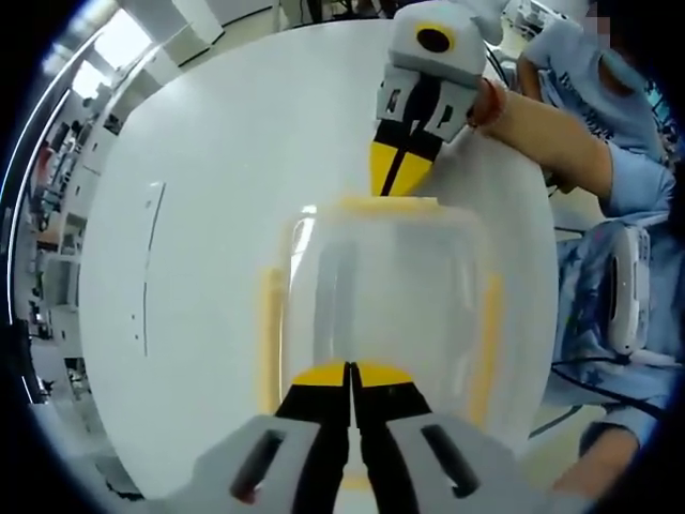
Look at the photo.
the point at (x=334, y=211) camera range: 224mm
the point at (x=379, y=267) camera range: 209mm
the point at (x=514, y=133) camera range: 191mm
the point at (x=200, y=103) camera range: 312mm
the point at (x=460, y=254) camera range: 199mm
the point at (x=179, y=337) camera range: 228mm
